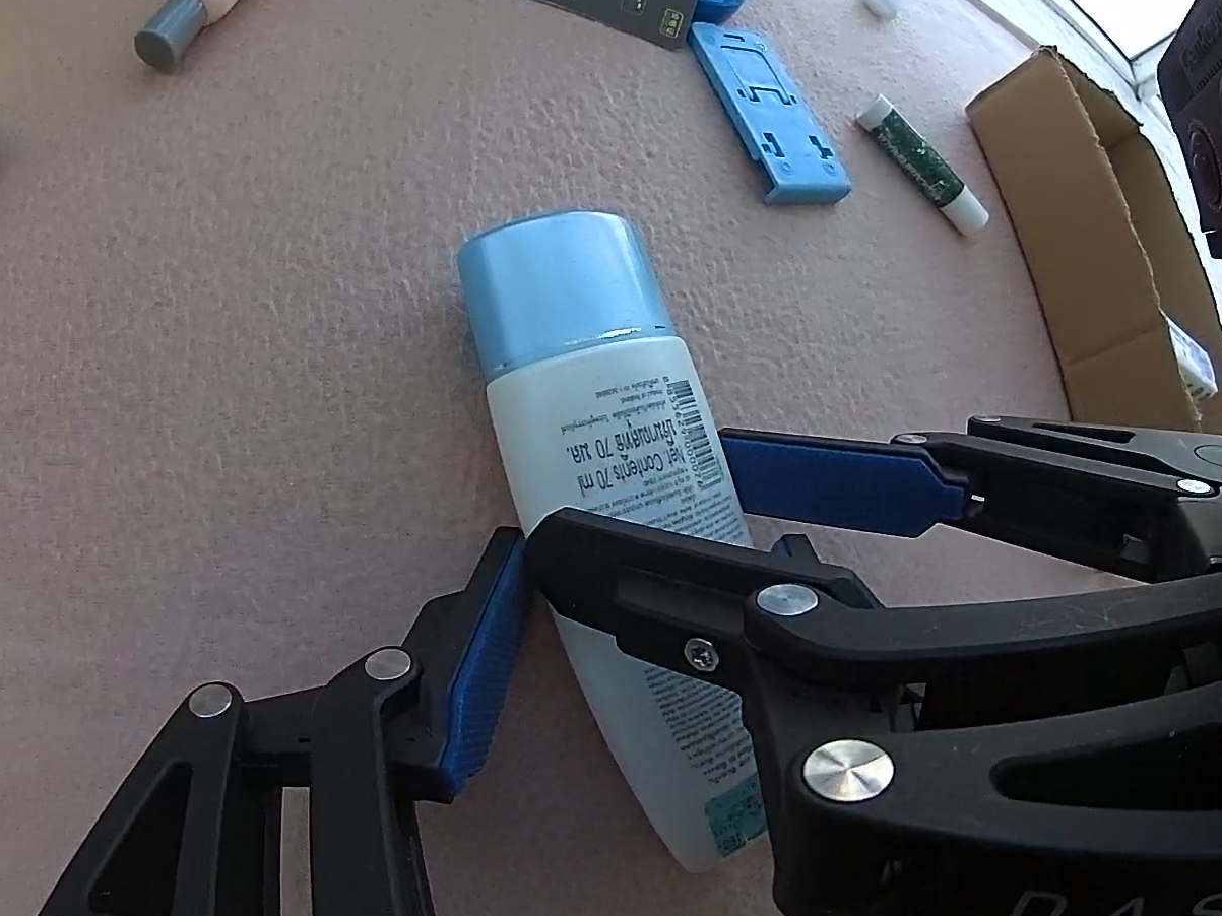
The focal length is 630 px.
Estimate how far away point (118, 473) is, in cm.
9.0
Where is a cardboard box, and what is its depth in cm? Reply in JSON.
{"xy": [1103, 235], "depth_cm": 22.2}
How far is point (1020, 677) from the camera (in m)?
0.05
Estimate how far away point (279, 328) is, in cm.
11.5
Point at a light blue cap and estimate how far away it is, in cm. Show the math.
Position in the image: (550, 285)
Endpoints: (467, 310), (649, 264)
Apparent span = √((649 − 467)² + (310 − 264)²) = 188 px
Real span ≈ 3.8 cm
Depth = focal length × real span / apparent span = 630 × 3.8 / 188 = 12.7 cm
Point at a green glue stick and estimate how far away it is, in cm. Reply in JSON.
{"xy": [894, 134], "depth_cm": 22.2}
